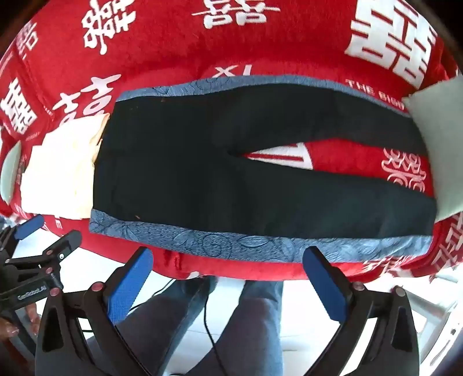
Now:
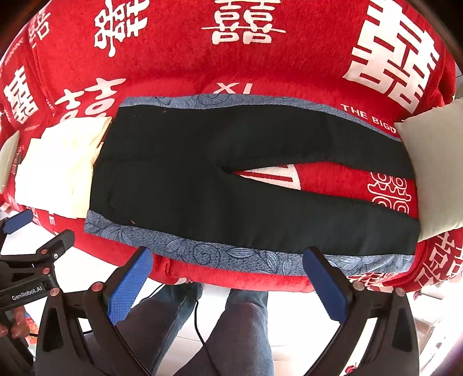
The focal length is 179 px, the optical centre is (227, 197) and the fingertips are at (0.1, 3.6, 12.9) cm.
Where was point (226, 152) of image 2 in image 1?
[231, 136]
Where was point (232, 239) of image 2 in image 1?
[244, 227]
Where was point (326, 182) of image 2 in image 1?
[339, 161]
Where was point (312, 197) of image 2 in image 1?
[325, 178]
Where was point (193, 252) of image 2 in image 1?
[202, 243]
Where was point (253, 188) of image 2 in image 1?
[263, 171]
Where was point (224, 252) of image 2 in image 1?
[235, 241]
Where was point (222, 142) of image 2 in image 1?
[226, 125]
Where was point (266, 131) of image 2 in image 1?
[270, 110]
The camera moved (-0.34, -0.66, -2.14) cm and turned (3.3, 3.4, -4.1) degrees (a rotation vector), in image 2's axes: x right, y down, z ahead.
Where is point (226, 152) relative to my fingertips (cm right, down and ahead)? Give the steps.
Match in image 1: (231, 136)
Lens distortion: small
With the camera's turn undone = (231, 136) rotated by (-3.3, -3.4, 4.1) degrees = (224, 147)
Shift in y = 147 - 152 = -5 px, too small to triangulate
Estimated depth ≈ 31.8 cm
Right of the camera = (x - centre x) × depth / focal length = (226 - 227) × 31.8 / 179 = -0.2 cm
Down from the camera = (y - centre y) × depth / focal length = (152 - 197) × 31.8 / 179 = -8.0 cm
Offset = (right, down, depth) - fingertips = (-0.2, -8.0, 31.8) - (0.1, 3.6, 12.9) = (-0.3, -11.6, 18.9) cm
If I closed now, would that point be between the fingertips? no
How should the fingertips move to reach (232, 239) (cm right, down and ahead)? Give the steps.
Match in image 1: (244, 227)
Lens distortion: small
With the camera's turn undone = (244, 227) rotated by (-3.3, -3.4, 4.1) degrees = (231, 238)
Shift in x = 231 - 232 = -1 px, too small to triangulate
Estimated depth ≈ 28.9 cm
Right of the camera = (x - centre x) × depth / focal length = (232 - 227) × 28.9 / 179 = 0.8 cm
Down from the camera = (y - centre y) × depth / focal length = (239 - 197) × 28.9 / 179 = 6.8 cm
Offset = (right, down, depth) - fingertips = (0.8, 6.8, 28.9) - (0.1, 3.6, 12.9) = (0.7, 3.2, 16.0) cm
If I closed now, would that point be between the fingertips? no
